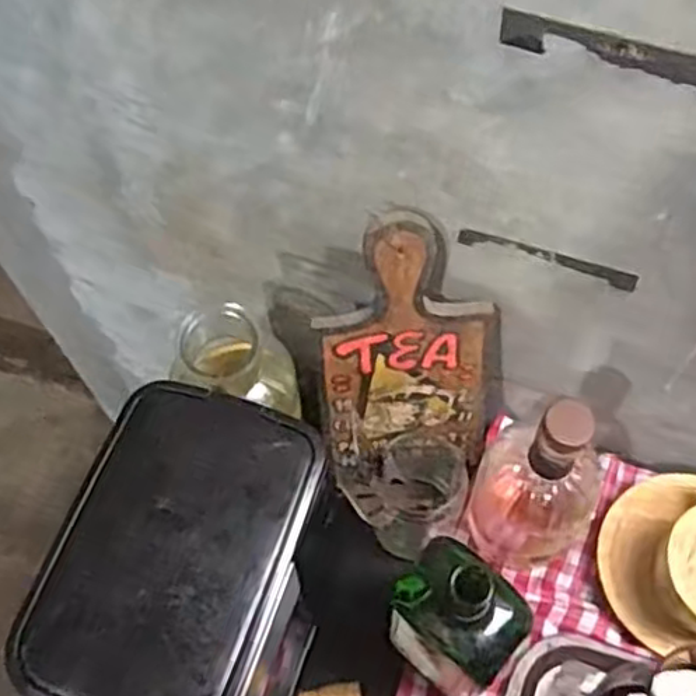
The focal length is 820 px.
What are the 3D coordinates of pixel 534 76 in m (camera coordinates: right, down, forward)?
(0.099, -0.145, 0.431)

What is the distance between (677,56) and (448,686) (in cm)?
47.7

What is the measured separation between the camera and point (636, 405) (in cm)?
68.9

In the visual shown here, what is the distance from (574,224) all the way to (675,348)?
0.149m

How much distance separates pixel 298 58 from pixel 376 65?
48 millimetres

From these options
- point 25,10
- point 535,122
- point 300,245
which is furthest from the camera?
point 300,245

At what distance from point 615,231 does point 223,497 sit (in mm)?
294

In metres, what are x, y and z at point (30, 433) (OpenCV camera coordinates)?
(-0.626, 0.167, 1.639)

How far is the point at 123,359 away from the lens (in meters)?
1.035

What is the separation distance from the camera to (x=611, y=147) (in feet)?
1.488

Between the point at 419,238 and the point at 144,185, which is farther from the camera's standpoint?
the point at 144,185

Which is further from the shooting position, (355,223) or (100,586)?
(355,223)

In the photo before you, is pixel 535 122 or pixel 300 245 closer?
pixel 535 122

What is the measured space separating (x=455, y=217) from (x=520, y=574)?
33.9cm

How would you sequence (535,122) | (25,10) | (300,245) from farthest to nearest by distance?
(300,245) → (25,10) → (535,122)

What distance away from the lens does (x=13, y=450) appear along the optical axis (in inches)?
63.81

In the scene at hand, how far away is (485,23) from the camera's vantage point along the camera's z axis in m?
0.415

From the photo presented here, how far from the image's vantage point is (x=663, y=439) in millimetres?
723

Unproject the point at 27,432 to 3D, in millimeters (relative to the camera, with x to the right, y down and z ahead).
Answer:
(-632, 165, 1642)

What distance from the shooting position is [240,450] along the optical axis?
509 mm

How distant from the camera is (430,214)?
1.838 ft

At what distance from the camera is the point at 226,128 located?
56.5 centimetres

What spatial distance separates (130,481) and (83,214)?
1.150 ft
